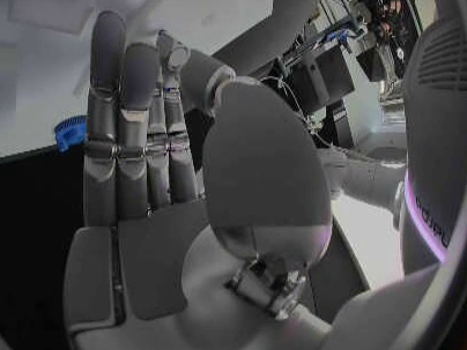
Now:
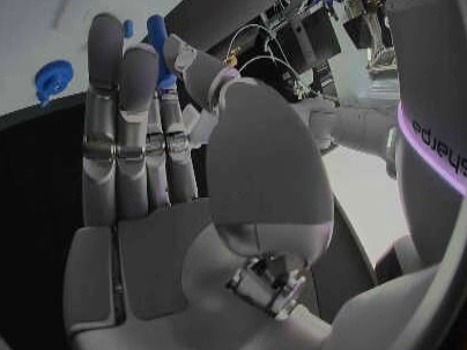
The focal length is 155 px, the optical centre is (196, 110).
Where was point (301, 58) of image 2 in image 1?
[314, 97]
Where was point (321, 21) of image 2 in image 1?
[336, 60]
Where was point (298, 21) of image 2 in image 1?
[313, 59]
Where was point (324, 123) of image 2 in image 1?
[335, 175]
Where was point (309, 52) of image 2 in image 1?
[322, 92]
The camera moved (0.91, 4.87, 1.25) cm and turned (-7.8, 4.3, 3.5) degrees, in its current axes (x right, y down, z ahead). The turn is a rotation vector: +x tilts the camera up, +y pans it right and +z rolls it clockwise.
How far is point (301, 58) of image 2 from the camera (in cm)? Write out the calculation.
In image 1: (314, 97)
Lens distortion: too large to triangulate
Depth by eye: about 95.0 cm
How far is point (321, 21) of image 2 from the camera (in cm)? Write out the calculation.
In image 1: (336, 60)
Lens distortion: too large to triangulate
Depth by eye: about 80.3 cm
